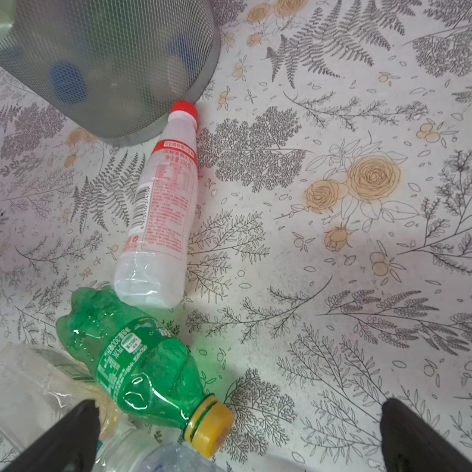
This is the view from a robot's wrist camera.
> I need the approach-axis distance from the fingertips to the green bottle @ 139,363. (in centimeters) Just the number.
8.3
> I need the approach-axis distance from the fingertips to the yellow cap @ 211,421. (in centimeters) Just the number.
5.9
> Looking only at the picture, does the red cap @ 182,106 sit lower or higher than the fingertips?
higher
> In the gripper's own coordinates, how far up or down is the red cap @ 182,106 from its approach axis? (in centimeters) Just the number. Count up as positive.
7.8
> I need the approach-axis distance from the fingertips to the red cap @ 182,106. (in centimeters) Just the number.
27.7
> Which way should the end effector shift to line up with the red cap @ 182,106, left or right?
left
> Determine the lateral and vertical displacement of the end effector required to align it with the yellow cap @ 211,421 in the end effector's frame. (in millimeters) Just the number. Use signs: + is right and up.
-16, -87
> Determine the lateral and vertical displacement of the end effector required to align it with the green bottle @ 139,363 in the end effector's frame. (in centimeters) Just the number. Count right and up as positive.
-6.6, -6.4
